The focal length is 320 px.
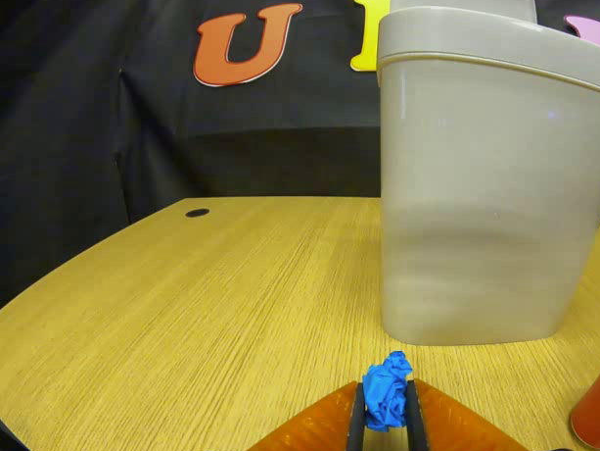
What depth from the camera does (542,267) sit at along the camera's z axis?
0.557 feet

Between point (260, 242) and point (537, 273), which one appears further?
point (260, 242)

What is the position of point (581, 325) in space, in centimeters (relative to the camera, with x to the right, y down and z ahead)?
(26.8, 10.8, 19.6)

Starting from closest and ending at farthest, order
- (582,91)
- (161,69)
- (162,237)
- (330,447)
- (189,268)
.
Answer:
1. (330,447)
2. (582,91)
3. (189,268)
4. (162,237)
5. (161,69)

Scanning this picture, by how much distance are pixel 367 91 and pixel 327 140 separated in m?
0.16

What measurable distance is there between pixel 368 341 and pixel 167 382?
0.18 meters

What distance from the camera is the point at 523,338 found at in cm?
20.0

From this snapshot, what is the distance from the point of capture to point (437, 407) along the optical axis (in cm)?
9.7

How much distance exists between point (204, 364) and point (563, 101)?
1.110ft

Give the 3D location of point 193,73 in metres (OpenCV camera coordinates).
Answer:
(-0.319, -0.462, 0.723)

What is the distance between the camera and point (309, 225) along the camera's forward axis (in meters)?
0.54

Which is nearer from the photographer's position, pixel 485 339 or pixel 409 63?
pixel 409 63

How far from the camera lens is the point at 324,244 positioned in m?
0.46

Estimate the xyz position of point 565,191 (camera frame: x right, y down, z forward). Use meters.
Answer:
(0.164, -0.031, 0.146)

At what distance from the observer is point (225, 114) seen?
0.74 metres

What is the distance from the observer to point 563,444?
0.09 meters

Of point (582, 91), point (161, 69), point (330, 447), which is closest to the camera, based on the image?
point (330, 447)

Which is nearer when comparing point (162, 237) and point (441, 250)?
point (441, 250)

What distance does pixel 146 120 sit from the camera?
30.80 inches

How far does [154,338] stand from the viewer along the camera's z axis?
0.26m

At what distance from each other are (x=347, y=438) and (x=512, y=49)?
233 millimetres

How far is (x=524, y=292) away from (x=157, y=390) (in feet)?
0.98

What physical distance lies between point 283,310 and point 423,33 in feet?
0.94
